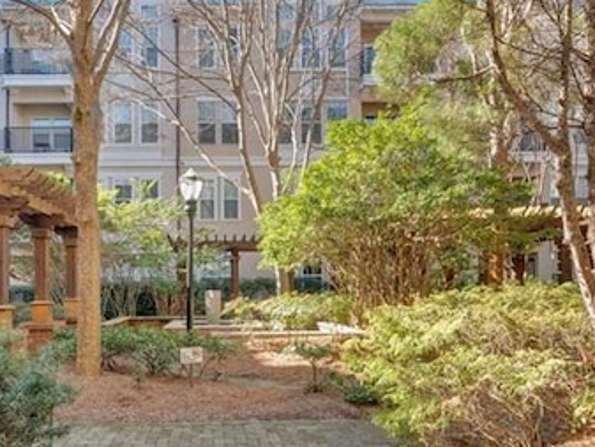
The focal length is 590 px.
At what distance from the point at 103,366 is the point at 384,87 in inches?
229

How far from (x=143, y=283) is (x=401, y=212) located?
10665mm

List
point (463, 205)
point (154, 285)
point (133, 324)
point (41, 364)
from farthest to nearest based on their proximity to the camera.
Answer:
point (154, 285) > point (133, 324) > point (463, 205) > point (41, 364)

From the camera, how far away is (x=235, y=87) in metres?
14.1

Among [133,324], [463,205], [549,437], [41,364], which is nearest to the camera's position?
[41,364]

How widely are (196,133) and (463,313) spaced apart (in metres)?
18.8

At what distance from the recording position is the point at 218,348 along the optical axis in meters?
8.19

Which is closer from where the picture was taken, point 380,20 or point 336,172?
point 336,172

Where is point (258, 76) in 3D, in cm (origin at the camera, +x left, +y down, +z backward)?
(105, -369, -1553)

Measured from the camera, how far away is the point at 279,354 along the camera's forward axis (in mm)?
10916

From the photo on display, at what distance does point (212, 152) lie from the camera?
2231 centimetres

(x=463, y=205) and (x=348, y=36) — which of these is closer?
(x=463, y=205)

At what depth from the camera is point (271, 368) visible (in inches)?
377

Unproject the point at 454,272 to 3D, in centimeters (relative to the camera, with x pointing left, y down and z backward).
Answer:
(-261, 87, -1036)

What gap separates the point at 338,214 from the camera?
9018 mm

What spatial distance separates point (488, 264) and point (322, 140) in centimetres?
1176

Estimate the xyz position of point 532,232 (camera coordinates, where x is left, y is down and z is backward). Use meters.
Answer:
(-3.88, 0.19, -10.52)

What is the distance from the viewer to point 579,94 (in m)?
4.31

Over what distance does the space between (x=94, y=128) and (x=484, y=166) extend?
19.9 ft

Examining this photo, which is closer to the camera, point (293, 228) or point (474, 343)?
point (474, 343)

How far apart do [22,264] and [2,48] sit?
33.9ft

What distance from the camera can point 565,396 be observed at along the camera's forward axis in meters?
4.23

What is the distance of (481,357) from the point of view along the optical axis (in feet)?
12.8
